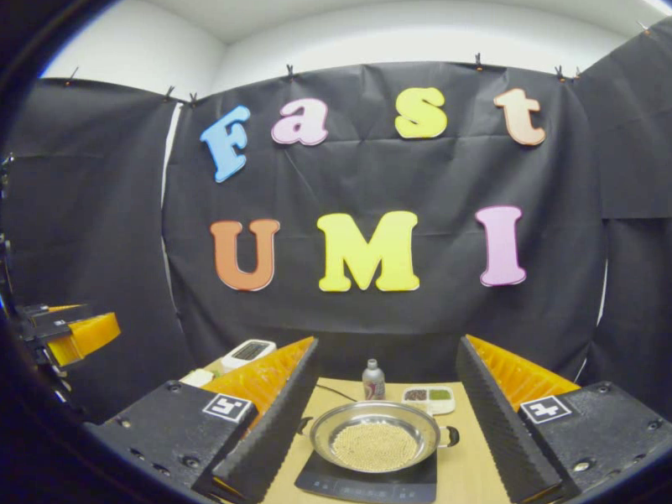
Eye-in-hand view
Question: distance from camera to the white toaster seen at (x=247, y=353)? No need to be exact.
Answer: 81 cm

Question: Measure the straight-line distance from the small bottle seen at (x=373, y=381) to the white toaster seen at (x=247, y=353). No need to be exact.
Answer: 42 cm

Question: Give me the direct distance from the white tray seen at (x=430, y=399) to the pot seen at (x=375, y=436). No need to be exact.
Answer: 27 cm

